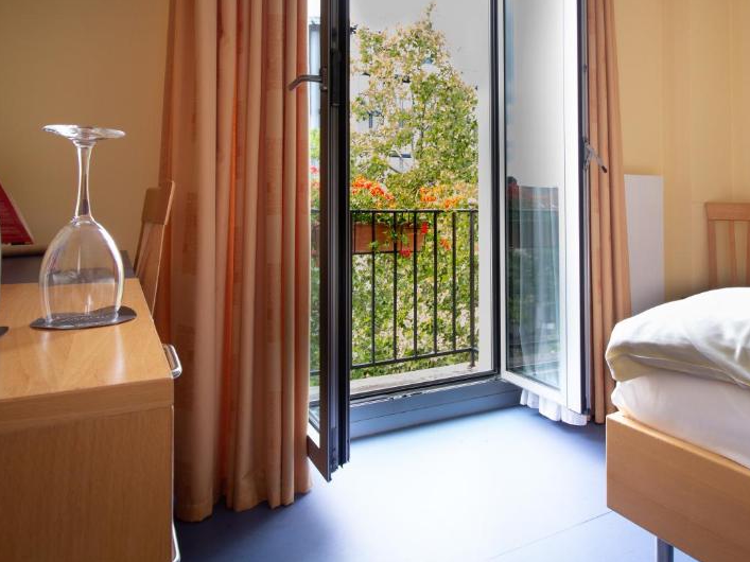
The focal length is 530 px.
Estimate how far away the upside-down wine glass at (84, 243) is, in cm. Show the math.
Endpoints: (78, 125), (78, 329)
True size ≈ 29.3 cm
Size in pixels = 329 - 125 = 204 px
Distance from the camera = focal length · true size / size in pixels = 530 · 29.3 / 204 = 76.1 cm
